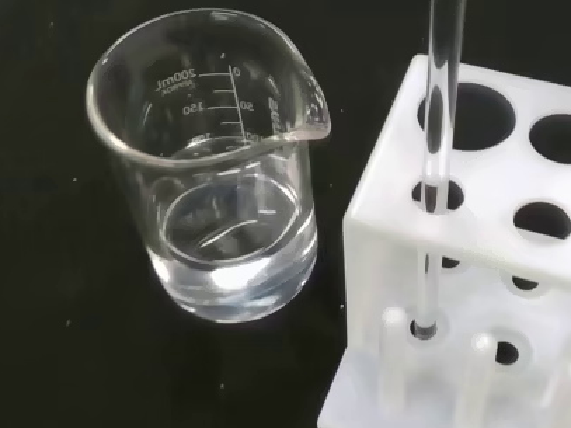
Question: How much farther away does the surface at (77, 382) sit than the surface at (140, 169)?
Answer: around 6.5 cm

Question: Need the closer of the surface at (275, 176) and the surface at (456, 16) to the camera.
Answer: the surface at (456, 16)

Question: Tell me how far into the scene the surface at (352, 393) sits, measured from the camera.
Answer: around 30.0 cm

